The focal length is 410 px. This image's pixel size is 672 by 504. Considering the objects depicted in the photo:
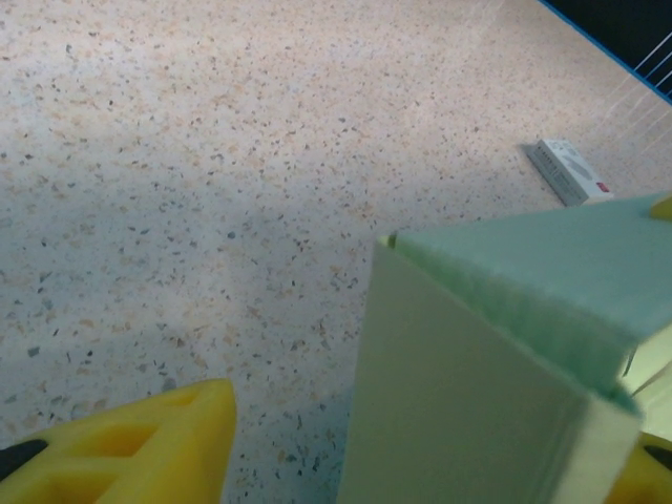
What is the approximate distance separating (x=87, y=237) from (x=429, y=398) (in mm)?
132

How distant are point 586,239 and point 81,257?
14.6 cm

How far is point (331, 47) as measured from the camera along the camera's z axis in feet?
0.927

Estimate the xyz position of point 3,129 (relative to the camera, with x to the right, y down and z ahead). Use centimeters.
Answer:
(-12.7, -4.7, 15.5)

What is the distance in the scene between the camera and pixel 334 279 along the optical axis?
169 mm

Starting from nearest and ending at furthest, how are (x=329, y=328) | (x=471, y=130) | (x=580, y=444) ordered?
(x=580, y=444), (x=329, y=328), (x=471, y=130)

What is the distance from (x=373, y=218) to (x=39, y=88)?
0.512 feet

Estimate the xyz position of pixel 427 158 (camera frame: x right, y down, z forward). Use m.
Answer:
(0.055, -0.056, 0.246)

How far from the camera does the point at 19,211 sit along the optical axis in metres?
0.139

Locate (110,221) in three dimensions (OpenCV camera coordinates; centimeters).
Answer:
(-8.3, -1.1, 14.9)

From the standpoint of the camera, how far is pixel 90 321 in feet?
0.416

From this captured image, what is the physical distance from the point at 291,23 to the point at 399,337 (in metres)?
0.280

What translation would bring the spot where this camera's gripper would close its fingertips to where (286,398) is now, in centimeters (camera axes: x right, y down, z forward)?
(-1.8, 1.4, 4.1)

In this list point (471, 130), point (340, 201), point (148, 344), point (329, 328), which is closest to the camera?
point (148, 344)

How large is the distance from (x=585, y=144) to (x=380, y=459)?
356mm

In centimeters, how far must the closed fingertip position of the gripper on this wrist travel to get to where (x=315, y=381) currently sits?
5.0

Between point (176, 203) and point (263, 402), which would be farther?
point (176, 203)

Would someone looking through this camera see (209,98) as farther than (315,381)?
Yes

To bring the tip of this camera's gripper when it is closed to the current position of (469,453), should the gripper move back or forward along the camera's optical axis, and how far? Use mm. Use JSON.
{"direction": "back", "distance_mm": 36}

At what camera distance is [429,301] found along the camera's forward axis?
60mm

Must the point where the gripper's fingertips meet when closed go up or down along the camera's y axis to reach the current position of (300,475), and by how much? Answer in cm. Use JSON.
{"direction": "down", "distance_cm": 3.3}

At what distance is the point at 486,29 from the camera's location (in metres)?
0.423

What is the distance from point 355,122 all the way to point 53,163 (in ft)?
0.503

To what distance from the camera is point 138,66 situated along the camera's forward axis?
202mm

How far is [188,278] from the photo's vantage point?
14.7 cm

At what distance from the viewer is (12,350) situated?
0.115 metres
